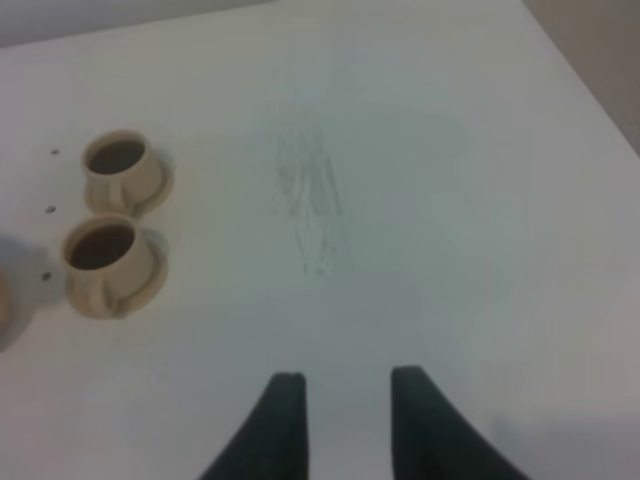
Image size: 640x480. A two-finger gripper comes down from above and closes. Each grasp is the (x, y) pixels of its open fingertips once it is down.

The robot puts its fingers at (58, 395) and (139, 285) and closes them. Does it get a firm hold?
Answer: No

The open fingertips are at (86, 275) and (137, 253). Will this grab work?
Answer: No

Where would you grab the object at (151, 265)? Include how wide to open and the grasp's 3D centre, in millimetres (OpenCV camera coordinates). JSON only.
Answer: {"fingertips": [[59, 292], [161, 238]], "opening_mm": 77, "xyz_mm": [-150, 17, 437]}

